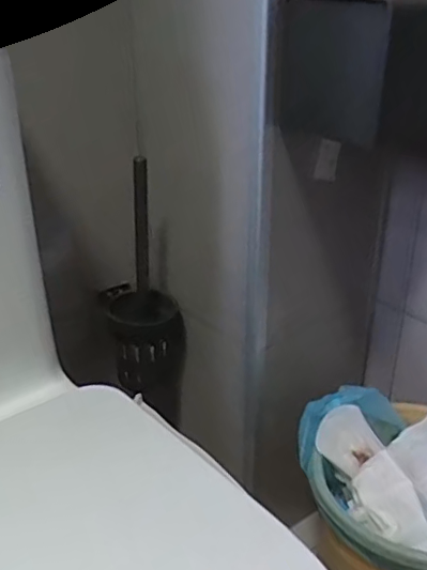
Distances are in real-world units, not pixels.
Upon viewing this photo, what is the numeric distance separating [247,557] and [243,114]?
44.5 cm

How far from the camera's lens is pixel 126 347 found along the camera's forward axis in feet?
2.671

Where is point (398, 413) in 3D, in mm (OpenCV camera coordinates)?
(252, 175, 811)

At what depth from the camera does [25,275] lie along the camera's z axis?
607 millimetres

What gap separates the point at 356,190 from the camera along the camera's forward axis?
83.3cm

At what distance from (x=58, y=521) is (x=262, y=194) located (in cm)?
39.4

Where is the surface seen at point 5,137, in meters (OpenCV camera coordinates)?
(-0.179, -0.127, 0.552)

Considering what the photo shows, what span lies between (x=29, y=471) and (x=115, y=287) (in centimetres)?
32.5

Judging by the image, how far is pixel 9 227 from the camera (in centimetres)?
57.5

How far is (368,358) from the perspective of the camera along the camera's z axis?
0.906 m

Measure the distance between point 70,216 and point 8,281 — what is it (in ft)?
0.840

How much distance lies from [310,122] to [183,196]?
0.661ft

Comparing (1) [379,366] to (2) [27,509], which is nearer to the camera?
(2) [27,509]

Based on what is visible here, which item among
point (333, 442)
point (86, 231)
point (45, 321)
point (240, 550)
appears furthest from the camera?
point (86, 231)

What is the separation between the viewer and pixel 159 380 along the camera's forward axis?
0.841 meters

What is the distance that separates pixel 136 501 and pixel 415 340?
0.464 meters

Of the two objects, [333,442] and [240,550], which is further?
[333,442]

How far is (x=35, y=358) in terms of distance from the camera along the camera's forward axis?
63.3cm

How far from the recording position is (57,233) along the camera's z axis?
2.735 ft

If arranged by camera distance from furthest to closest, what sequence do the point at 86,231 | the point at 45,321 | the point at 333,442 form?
the point at 86,231
the point at 333,442
the point at 45,321

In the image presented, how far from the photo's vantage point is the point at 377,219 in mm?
833

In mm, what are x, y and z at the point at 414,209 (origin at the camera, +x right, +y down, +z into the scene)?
(264, -99, 798)
